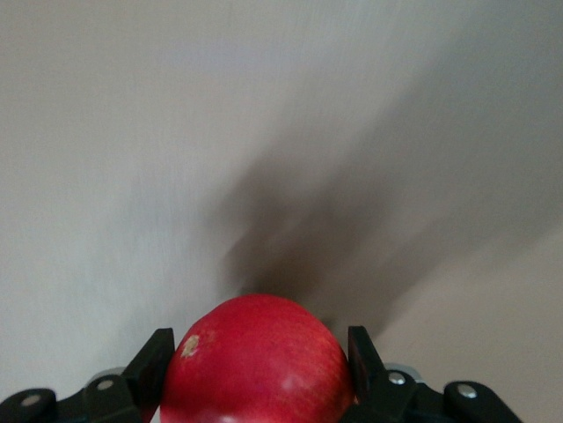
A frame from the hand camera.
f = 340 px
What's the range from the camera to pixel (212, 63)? About 147 millimeters
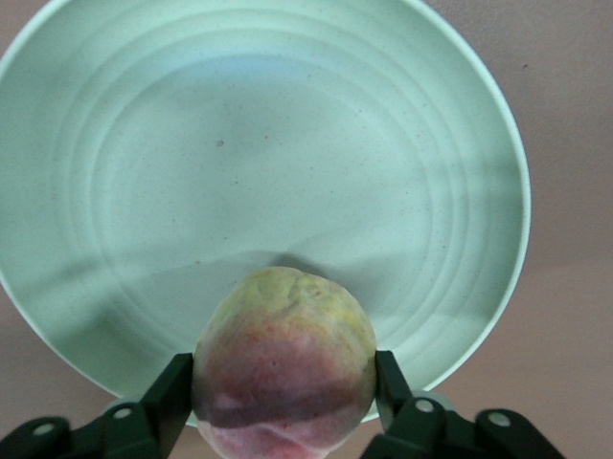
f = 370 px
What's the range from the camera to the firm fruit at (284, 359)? About 125 millimeters
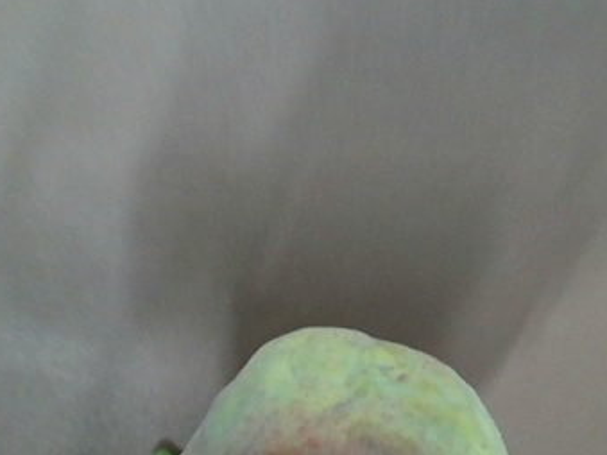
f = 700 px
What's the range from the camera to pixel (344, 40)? About 169 millimeters
